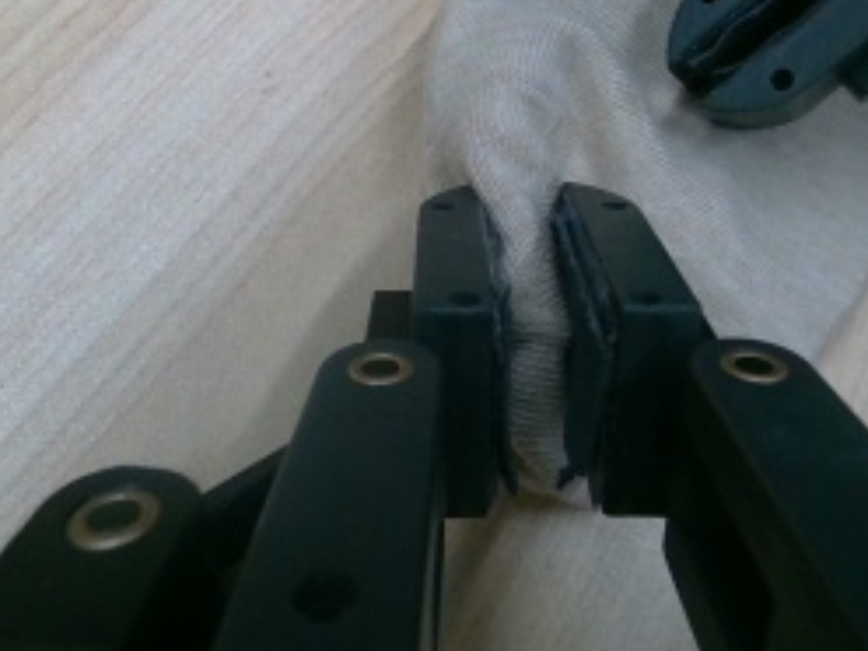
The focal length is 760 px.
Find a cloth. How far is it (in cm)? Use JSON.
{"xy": [558, 106], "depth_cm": 10.5}
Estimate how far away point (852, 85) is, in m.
0.114
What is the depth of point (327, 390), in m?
0.065
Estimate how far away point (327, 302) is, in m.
0.110
